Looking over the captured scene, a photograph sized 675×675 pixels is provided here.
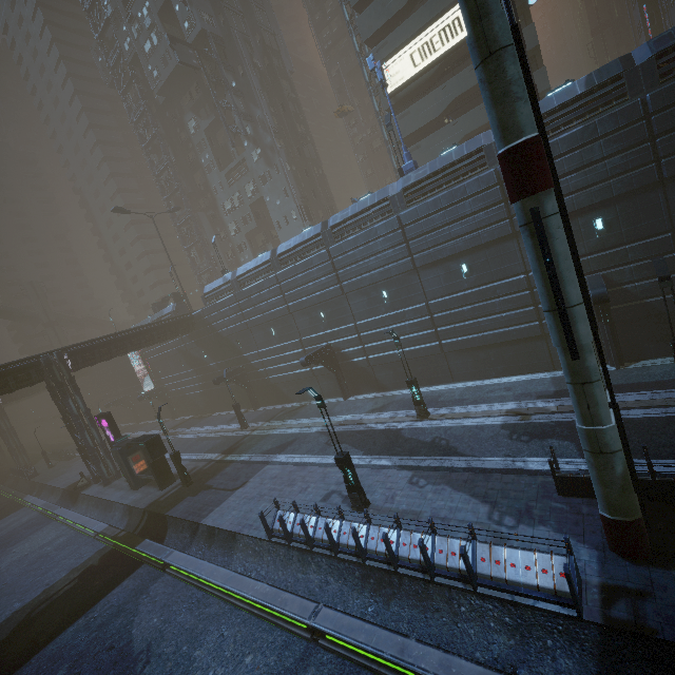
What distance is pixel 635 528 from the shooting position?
26.3ft

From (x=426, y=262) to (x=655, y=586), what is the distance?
17.5 m

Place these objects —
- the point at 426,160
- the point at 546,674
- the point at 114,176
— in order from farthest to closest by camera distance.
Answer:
1. the point at 114,176
2. the point at 426,160
3. the point at 546,674

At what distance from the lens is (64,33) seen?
201 feet

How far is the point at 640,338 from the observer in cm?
1711

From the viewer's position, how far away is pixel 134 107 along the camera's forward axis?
2010 inches

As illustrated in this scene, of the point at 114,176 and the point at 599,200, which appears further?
the point at 114,176

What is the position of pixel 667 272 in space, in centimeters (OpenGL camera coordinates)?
(1212, 238, -1241)

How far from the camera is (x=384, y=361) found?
2564 centimetres

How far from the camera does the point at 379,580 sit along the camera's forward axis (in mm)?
10719

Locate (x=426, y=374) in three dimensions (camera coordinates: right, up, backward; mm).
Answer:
(6420, -2697, -24312)

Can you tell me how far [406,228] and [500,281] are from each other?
21.6 feet

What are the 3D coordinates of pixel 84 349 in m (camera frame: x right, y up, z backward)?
(-21.66, -1.04, -28.94)

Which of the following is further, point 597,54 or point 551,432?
point 597,54

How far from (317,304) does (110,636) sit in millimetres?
21774

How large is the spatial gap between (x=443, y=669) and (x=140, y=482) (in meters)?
24.9

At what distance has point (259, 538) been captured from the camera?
14.4 metres

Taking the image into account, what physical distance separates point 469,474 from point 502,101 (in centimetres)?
1243

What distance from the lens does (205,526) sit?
17141mm

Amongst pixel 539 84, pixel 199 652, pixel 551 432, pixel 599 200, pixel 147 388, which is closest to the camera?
pixel 199 652

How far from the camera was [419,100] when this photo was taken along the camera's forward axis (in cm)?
2933

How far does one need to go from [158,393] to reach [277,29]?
56.0 meters
